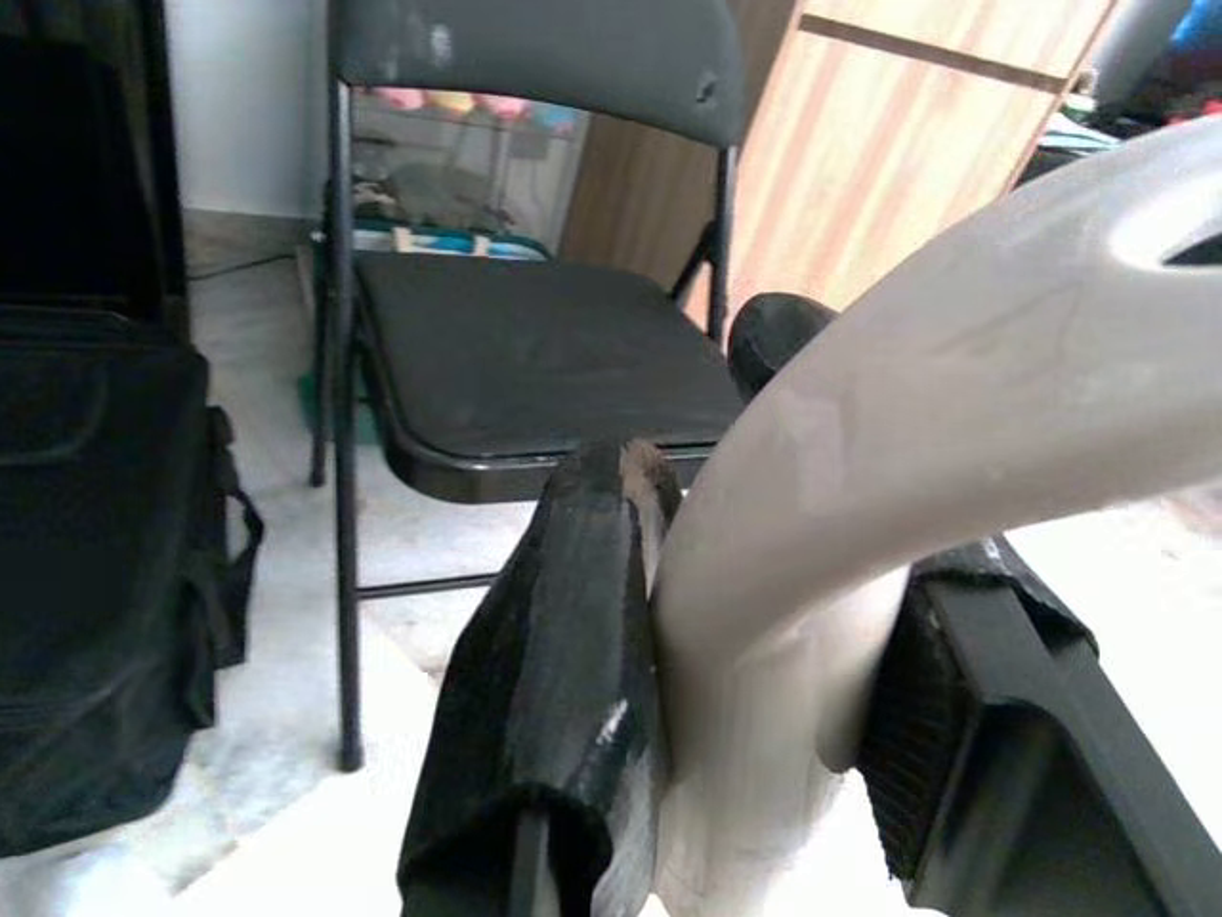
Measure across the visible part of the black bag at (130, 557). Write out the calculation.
True size ≈ 50.8 cm
Edges: (130, 323), (130, 818)
Size in pixels = 818 − 323 = 495 px
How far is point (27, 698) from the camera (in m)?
0.529
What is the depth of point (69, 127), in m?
0.812
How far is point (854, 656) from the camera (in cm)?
6.3
